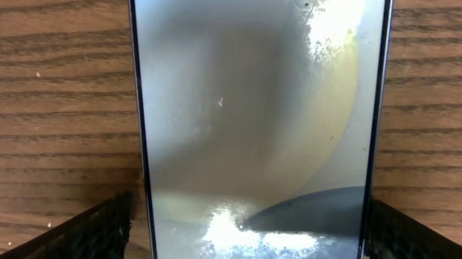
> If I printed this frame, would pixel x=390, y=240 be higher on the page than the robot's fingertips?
No.
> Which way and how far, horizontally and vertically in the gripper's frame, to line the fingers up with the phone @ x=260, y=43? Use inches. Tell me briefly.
You'd move 0.2in to the right and 2.2in up.
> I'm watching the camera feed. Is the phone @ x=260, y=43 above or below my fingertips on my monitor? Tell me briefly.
In the picture, the phone @ x=260, y=43 is above the fingertips.
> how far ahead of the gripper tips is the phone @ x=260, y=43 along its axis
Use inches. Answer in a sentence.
The gripper's remaining advance to be level with the phone @ x=260, y=43 is 0.5in.
